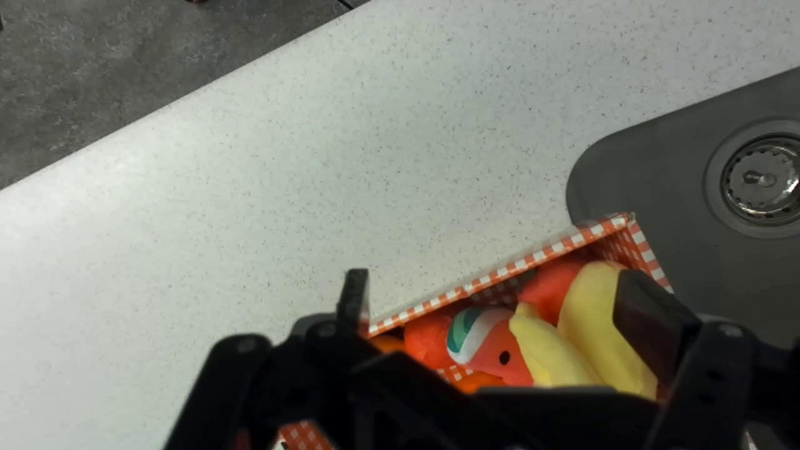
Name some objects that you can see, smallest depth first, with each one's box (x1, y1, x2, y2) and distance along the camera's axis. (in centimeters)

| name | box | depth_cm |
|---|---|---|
| yellow plush banana | [509, 303, 601, 387] | 22.6 |
| yellow plush banana | [558, 261, 657, 399] | 23.7 |
| red checkered box | [281, 214, 671, 450] | 24.4 |
| orange plush toy | [518, 255, 586, 326] | 28.0 |
| metal sink strainer | [704, 119, 800, 239] | 29.8 |
| gray sink | [567, 69, 800, 347] | 30.4 |

